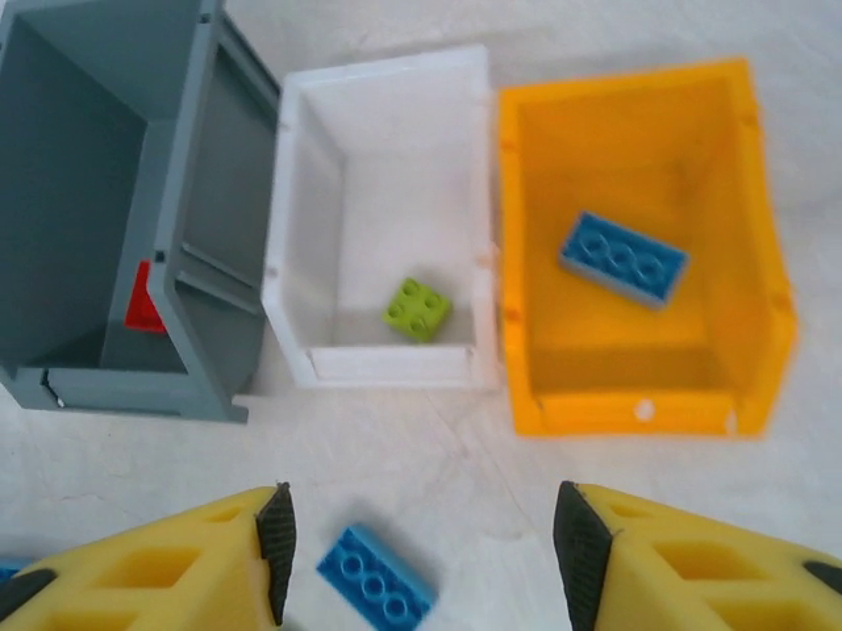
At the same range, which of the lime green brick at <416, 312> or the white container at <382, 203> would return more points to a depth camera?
The white container.
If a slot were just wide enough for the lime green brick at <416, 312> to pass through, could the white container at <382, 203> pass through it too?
No.
